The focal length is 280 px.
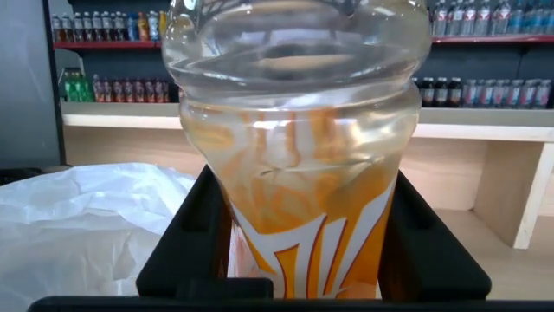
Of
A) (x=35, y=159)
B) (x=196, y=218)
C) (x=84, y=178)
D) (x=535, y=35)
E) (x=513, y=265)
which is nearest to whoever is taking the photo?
(x=196, y=218)

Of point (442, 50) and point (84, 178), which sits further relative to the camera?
point (442, 50)

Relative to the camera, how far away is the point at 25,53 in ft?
1.389

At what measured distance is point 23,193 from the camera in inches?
10.20

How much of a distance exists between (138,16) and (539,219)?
1.894 metres

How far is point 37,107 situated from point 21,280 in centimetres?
26.5

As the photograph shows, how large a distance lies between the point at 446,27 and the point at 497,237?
1.544 meters

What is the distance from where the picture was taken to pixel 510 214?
401 mm

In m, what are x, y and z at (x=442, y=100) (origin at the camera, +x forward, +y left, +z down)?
(1.586, -0.957, -0.321)

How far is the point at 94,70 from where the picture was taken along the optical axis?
1.803m

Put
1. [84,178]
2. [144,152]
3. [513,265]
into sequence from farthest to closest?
[144,152] > [513,265] > [84,178]

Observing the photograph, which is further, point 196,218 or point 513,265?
point 513,265

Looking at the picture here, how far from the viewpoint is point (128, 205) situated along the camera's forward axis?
0.322m

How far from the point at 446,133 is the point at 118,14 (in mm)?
1844

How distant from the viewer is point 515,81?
1497 millimetres

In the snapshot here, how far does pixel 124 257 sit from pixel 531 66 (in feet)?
7.146

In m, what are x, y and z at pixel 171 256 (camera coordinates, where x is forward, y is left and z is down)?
(0.072, 0.026, 0.025)

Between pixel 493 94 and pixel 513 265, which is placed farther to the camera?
pixel 493 94

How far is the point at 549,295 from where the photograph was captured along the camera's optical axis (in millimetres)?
319

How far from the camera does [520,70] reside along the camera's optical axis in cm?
161.4

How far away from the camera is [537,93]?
58.64 inches

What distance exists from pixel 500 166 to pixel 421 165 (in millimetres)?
108

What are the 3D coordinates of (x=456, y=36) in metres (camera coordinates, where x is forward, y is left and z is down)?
(1.558, -1.022, -0.671)
